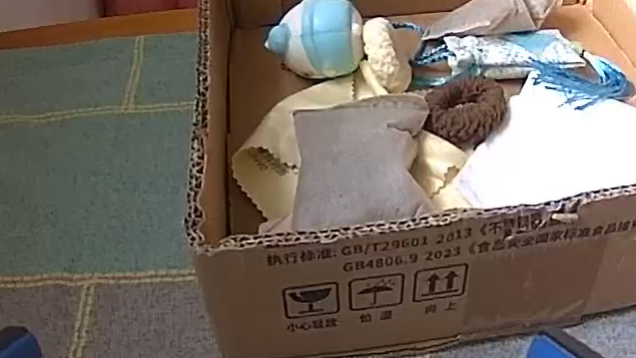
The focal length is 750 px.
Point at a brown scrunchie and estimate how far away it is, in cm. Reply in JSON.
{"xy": [468, 111], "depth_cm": 36.0}
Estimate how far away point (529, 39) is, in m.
0.406
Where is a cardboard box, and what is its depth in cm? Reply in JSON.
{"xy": [440, 279], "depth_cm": 27.0}
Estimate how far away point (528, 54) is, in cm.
39.3
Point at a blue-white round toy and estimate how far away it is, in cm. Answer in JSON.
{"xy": [318, 38], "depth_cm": 39.1}
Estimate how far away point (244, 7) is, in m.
0.461
